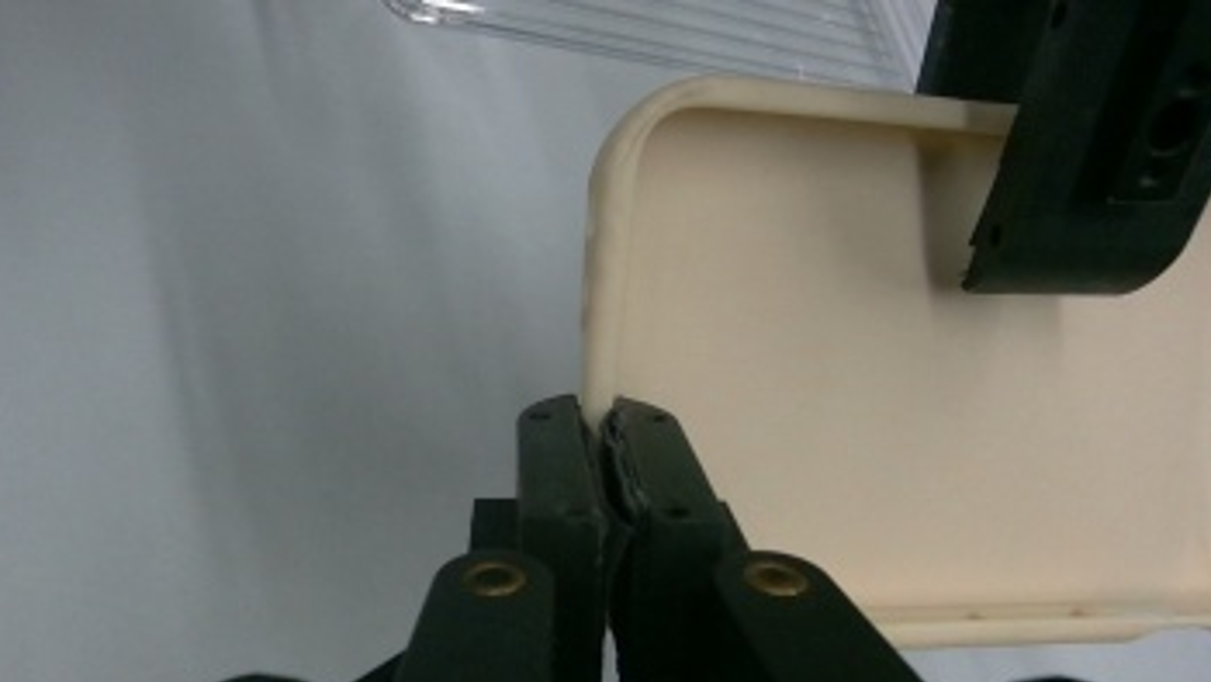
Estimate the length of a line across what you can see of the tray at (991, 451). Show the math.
Physical size: about 7.3 cm
Edges: (922, 98), (922, 645)
Size in the image = 645 - 98 = 547 px
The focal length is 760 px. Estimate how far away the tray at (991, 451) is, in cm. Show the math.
Depth = focal length * physical size / size in the image = 760 * 7.3 / 547 = 10.1 cm
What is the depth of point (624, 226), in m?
0.088
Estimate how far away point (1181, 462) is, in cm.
11.8
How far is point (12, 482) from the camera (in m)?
0.135
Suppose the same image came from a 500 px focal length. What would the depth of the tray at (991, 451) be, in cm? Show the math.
Depth = focal length * physical size / size in the image = 500 * 7.3 / 547 = 6.7 cm
